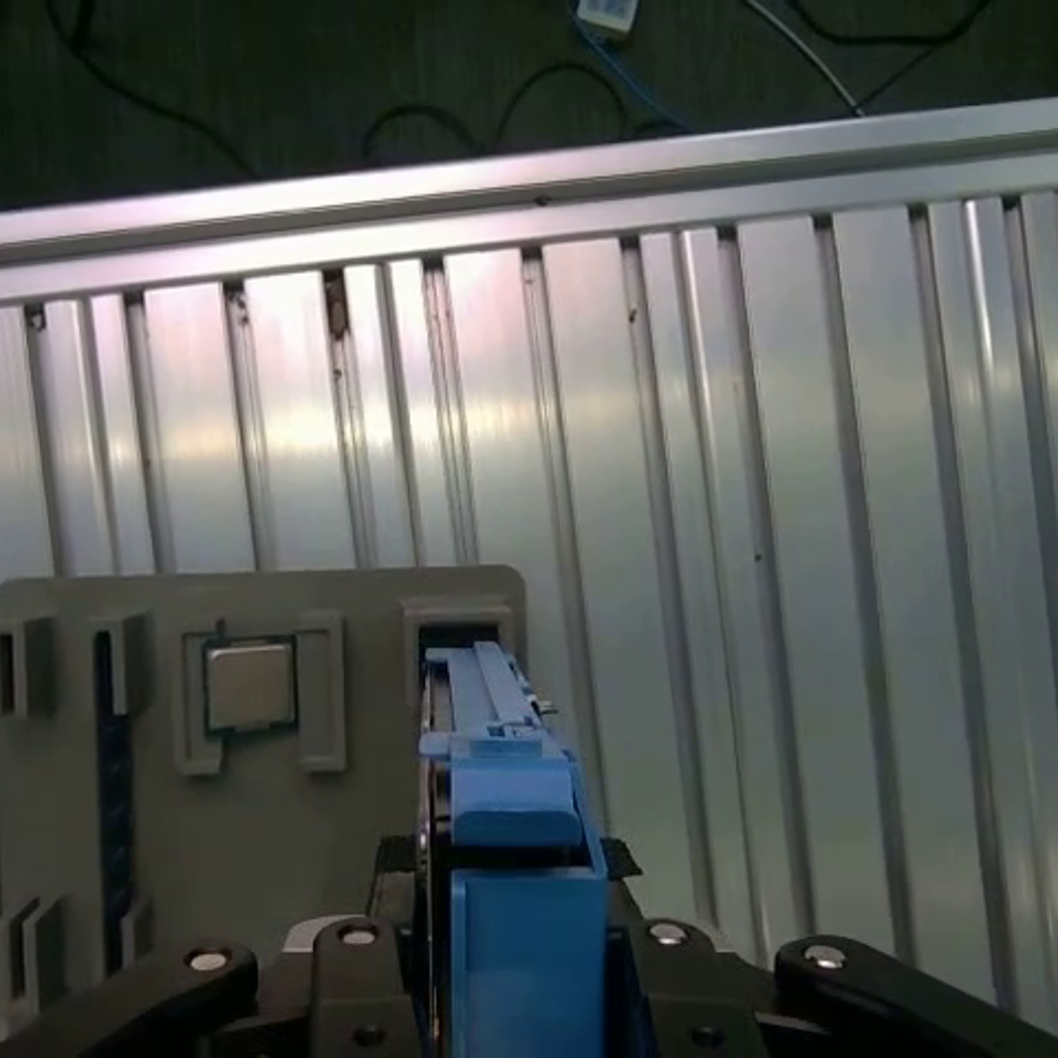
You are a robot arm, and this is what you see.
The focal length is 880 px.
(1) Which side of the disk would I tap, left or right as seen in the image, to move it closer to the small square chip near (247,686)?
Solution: Right
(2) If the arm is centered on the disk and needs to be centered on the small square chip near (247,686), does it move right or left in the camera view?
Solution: Left
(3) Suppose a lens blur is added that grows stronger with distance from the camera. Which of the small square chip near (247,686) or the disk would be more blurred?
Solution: The small square chip
